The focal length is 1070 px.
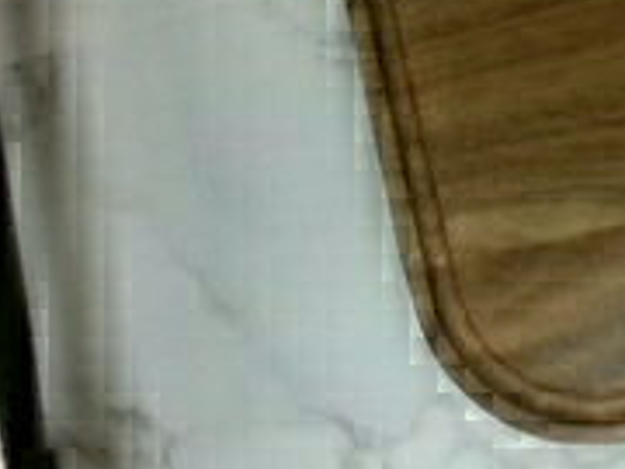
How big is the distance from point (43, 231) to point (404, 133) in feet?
0.437

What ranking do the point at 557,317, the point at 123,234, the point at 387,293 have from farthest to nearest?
the point at 123,234 > the point at 387,293 > the point at 557,317

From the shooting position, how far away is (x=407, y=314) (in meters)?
0.347

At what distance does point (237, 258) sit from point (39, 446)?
10.0 centimetres

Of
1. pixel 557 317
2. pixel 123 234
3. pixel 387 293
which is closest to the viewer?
pixel 557 317

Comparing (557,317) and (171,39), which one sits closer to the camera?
(557,317)

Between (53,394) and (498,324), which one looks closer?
(498,324)

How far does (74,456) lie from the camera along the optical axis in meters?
0.378

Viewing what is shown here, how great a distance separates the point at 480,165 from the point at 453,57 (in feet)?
0.118

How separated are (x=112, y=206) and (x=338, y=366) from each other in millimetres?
96

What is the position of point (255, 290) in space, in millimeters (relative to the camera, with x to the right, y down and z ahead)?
(-18, 18, 364)

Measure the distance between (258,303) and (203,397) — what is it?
0.036 m

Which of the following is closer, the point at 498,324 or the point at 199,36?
the point at 498,324

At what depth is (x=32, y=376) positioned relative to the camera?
29.3 cm

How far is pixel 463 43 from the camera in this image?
1.094 feet

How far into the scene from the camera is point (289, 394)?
357 millimetres

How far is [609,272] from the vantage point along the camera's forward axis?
0.314 metres

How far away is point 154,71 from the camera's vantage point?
14.99 inches

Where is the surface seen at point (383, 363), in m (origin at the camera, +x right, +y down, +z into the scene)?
(0.023, 0.041, 0.348)

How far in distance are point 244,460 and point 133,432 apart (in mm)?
39

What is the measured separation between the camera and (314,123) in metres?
0.361

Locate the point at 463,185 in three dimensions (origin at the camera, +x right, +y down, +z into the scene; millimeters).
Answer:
(46, -15, 330)

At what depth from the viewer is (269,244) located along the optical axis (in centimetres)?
36.3
